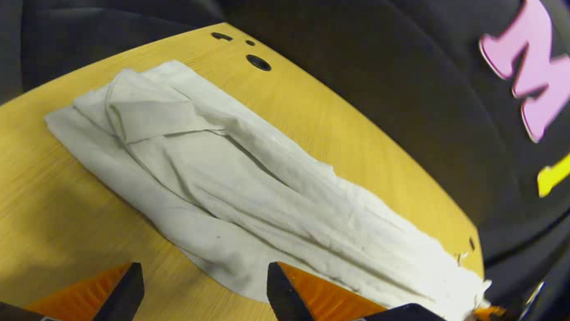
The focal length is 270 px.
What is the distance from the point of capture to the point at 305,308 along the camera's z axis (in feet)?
0.319

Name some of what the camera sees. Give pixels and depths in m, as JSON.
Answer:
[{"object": "cuffs", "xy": [126, 103], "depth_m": 0.198}, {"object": "white trousers", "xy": [241, 194], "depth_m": 0.220}]

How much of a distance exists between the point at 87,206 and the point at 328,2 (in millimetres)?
528

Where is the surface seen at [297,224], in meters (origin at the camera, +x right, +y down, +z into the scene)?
(0.013, 0.065, 0.236)

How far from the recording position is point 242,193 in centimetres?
22.3

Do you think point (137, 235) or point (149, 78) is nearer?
point (137, 235)

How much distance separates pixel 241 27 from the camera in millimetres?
551

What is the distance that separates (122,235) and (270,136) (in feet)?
0.682

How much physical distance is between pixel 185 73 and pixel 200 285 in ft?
0.910

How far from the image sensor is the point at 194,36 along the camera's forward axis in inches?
15.99

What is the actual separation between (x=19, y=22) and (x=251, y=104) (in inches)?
19.29

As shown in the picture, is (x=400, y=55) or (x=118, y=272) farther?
(x=400, y=55)

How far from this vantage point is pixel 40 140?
0.132 m

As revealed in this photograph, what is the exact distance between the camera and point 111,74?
218 millimetres

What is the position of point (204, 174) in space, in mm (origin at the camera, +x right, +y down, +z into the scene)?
(-65, 14, 210)

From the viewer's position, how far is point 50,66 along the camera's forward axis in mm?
362

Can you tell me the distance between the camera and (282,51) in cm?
57.3
